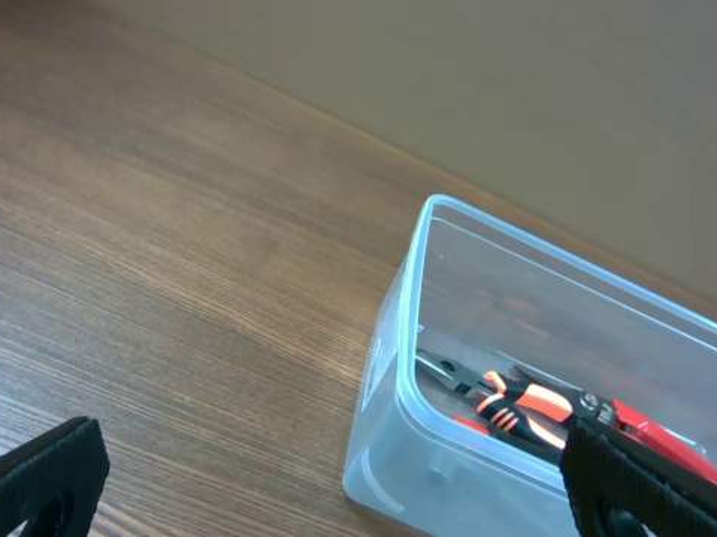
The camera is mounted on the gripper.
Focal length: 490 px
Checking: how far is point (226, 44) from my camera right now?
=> 59.7 cm
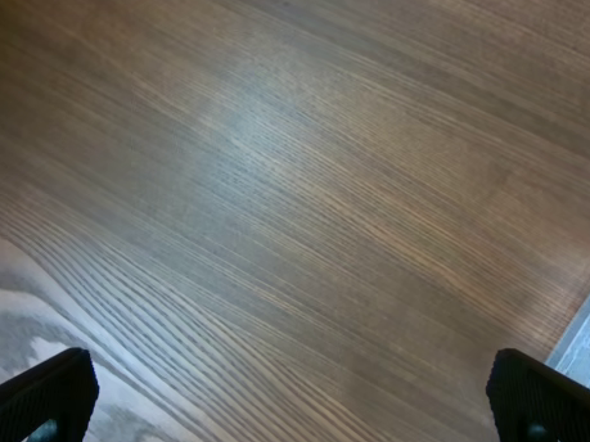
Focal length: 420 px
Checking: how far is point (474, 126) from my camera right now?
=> 32.0 cm
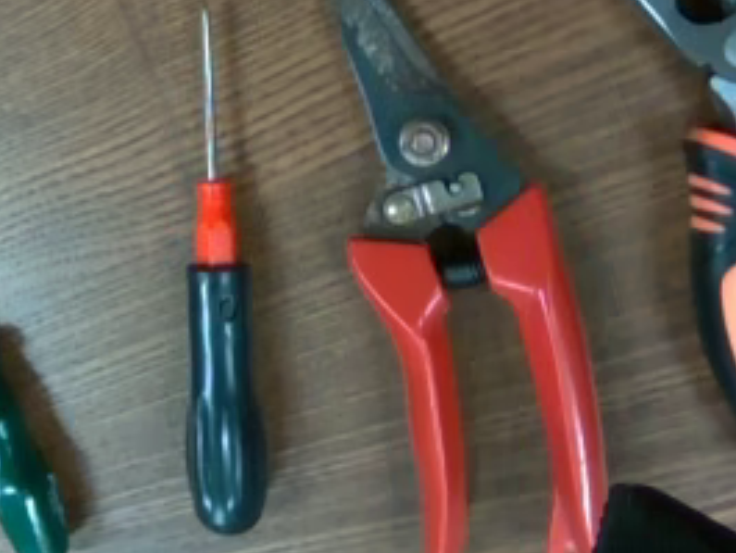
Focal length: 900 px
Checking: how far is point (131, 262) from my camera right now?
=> 26.1 cm
